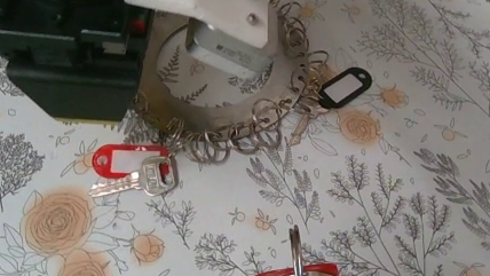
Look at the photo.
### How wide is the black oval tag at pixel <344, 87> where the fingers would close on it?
2.4 cm

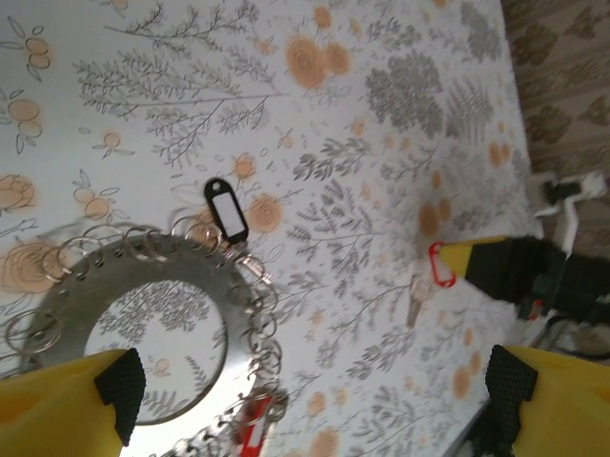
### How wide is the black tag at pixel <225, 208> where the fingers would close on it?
2.1 cm

